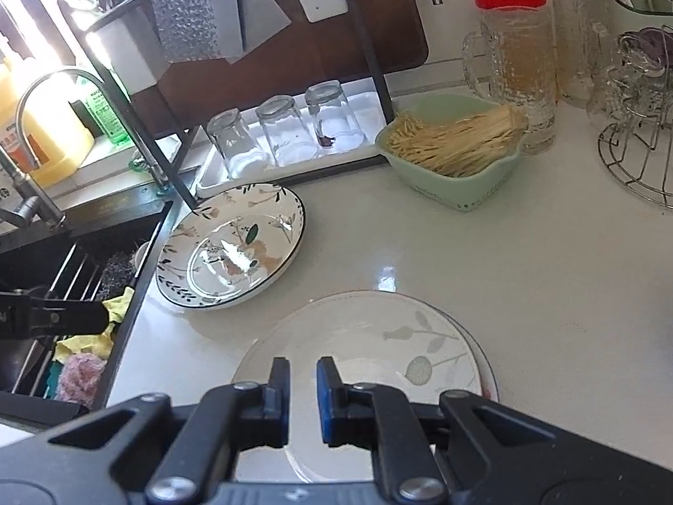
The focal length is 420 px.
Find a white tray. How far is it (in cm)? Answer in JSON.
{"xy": [211, 181], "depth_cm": 60.0}
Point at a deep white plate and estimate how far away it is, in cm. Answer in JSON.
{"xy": [233, 246], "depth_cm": 48.8}
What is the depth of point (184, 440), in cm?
6.9
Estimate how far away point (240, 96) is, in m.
0.535
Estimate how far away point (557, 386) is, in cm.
26.4
